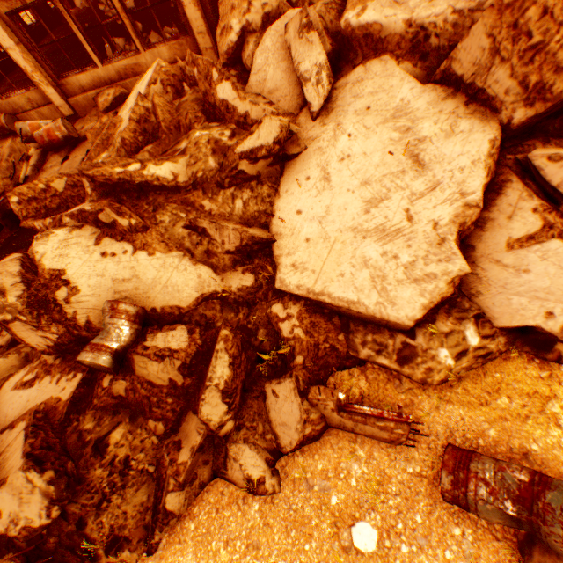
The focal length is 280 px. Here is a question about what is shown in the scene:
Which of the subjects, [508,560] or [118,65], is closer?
[508,560]

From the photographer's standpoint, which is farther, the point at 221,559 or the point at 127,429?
the point at 127,429

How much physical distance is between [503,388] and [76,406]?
17.3ft

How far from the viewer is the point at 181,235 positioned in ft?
14.6

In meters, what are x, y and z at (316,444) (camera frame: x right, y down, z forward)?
(0.44, 2.07, 3.57)

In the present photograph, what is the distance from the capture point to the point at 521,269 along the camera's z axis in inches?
126

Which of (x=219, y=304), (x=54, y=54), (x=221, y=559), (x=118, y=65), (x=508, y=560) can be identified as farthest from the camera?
(x=54, y=54)

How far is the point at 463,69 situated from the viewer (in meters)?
3.52

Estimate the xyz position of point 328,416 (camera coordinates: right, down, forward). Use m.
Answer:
(0.58, 1.68, 3.50)

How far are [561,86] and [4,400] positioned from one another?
795 centimetres

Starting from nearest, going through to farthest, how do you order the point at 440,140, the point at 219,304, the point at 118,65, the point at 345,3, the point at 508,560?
1. the point at 508,560
2. the point at 440,140
3. the point at 219,304
4. the point at 345,3
5. the point at 118,65

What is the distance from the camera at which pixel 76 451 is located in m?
3.33

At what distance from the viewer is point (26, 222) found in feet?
15.9

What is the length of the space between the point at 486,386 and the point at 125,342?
4.38m

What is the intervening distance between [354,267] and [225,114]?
11.5 ft

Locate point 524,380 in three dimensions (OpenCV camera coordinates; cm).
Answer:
(271, 110, 313)

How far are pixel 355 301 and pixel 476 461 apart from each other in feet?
6.30

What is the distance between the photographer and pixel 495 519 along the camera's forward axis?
2541 mm

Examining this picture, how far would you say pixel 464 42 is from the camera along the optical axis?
11.1 ft

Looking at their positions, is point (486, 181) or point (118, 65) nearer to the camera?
point (486, 181)

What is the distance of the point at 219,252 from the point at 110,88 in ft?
25.9

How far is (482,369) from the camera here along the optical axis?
3350 mm

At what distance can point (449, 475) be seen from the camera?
107 inches
